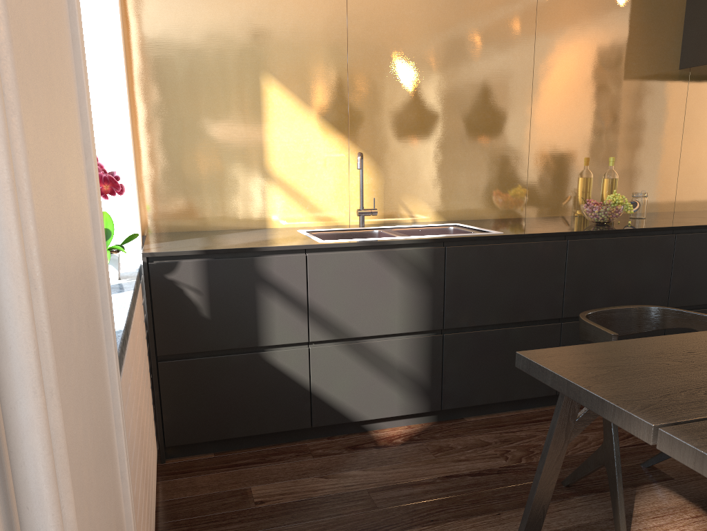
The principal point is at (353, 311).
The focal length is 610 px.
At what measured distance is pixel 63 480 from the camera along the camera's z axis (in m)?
0.51

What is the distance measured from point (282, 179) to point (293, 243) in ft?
2.24

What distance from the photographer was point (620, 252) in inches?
117

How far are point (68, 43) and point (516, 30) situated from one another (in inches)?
114

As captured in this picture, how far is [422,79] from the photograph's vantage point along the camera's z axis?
10.6 feet

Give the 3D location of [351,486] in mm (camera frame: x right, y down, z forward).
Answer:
(-9, 675, 2360)

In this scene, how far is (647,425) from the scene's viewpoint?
4.22 feet

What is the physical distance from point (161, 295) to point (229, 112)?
3.57 ft

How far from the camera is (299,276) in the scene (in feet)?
8.34

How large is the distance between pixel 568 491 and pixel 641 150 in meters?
2.36

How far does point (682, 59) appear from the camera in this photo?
362 centimetres

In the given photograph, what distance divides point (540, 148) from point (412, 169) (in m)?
0.80

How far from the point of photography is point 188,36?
2.86 meters

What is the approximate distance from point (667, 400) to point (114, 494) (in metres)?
1.20

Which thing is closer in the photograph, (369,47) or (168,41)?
(168,41)

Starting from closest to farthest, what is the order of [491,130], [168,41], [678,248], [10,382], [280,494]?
1. [10,382]
2. [280,494]
3. [168,41]
4. [678,248]
5. [491,130]

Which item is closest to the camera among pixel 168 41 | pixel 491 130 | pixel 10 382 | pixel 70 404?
pixel 10 382

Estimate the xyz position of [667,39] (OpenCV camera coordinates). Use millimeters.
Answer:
(1847, -1593, 3585)

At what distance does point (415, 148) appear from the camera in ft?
10.8

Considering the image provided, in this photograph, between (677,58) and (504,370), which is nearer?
(504,370)

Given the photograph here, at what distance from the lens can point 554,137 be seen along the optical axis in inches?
138

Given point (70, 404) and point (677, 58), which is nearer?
point (70, 404)

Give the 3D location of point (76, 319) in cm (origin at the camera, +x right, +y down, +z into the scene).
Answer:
(-39, 1, 85)
